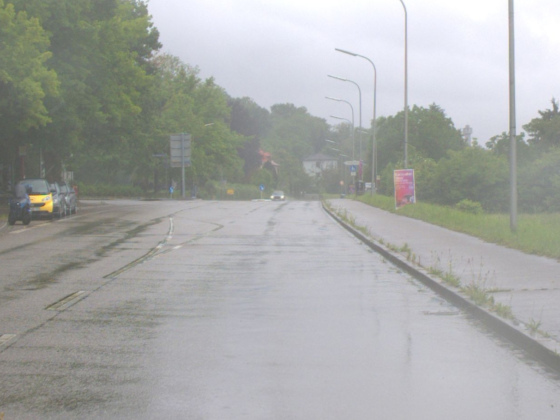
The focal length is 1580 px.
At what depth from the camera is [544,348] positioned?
13819 mm

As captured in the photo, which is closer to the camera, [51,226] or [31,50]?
[51,226]

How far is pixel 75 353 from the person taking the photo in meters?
13.4

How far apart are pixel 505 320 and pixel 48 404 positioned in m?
6.62

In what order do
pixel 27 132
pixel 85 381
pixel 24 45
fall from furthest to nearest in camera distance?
1. pixel 27 132
2. pixel 24 45
3. pixel 85 381

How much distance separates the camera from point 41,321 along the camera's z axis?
16577mm

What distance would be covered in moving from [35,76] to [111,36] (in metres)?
8.62

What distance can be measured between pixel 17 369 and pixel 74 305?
591 centimetres

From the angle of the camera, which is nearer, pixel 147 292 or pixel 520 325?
pixel 520 325

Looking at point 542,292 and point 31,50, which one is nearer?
point 542,292

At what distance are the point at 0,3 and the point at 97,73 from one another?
10687mm

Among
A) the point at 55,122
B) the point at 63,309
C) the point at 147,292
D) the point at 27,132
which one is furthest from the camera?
the point at 27,132

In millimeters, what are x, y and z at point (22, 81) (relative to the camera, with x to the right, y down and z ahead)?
(-10490, -5226, 64389)

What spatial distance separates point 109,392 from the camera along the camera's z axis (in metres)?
11.2

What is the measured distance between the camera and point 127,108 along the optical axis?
7729 centimetres

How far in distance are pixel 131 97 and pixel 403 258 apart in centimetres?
4953

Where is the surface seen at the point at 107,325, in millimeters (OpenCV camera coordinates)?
(-1761, 1168, 16140)

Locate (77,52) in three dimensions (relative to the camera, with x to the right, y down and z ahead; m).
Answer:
(-9.47, -7.31, 73.86)

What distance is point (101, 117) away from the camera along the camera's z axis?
76.0 metres

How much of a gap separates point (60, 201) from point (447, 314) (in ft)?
134

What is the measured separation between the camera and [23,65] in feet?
213

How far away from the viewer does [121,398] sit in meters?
10.9

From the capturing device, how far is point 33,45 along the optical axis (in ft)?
209
